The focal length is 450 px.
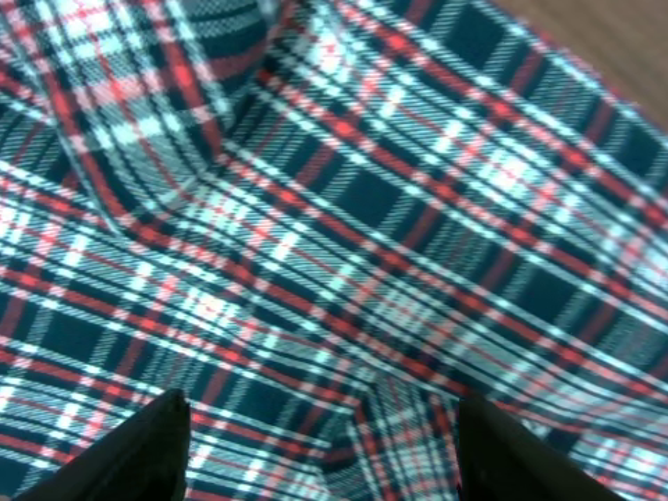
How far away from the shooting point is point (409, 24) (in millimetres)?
166

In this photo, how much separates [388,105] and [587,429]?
0.202 metres

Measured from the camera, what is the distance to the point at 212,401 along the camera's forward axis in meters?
0.206

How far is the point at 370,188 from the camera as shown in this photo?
0.587ft

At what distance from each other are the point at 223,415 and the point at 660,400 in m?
0.210

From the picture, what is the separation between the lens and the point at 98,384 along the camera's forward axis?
0.194 metres

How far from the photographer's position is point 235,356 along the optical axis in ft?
0.661

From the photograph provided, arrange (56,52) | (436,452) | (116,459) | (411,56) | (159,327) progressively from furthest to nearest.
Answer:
(436,452), (159,327), (411,56), (56,52), (116,459)

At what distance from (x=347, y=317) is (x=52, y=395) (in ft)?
0.435

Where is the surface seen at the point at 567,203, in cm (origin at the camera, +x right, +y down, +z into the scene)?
(9.9, -2.0, 19.3)

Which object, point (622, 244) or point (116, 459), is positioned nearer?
point (116, 459)

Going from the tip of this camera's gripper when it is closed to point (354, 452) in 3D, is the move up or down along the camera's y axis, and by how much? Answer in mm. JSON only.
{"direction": "down", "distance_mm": 68}

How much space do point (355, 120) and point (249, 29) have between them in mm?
61

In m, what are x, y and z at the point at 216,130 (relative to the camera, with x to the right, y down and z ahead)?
(-0.036, -0.037, 0.137)

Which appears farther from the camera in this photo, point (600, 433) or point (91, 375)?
point (600, 433)

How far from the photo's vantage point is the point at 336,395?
21.5 centimetres

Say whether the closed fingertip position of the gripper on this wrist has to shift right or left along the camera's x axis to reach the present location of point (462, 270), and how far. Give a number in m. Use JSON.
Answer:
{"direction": "right", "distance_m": 0.057}

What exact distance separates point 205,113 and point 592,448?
266mm

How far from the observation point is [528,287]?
196mm

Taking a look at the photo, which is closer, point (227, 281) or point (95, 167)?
point (95, 167)

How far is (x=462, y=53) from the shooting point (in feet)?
0.564

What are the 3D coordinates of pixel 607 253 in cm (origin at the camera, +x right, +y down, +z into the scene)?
(12.1, 0.2, 20.1)

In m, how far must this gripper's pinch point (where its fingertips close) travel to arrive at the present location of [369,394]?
0.129

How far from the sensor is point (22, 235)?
0.567ft

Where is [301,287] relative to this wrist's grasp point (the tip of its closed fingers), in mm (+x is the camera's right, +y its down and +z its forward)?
(-11, -18, 97)

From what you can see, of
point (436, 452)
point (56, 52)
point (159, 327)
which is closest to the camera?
point (56, 52)

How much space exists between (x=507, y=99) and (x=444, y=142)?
3.0cm
